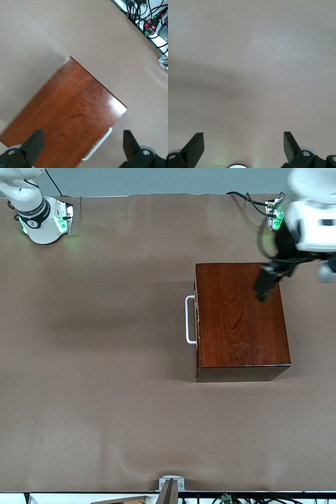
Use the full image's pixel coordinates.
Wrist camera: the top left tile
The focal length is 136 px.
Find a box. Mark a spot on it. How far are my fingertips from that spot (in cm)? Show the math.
Where the fingertips would meet: pixel (83, 136), depth: about 16.4 cm
Box: pixel (66, 112), depth: about 43.6 cm
Ahead = object depth - fingertip depth = 43.6 - 16.4 = 27.2 cm
Right of the fingertips: about -7.1 cm
Down from the fingertips: about 2.3 cm
Total distance = sqrt(ahead^2 + right^2 + down^2) = sqrt(27.2^2 + (-7.1)^2 + 2.3^2) = 28.2 cm
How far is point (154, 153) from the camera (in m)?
0.107
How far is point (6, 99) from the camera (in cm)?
61.0
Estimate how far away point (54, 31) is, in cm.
62.3
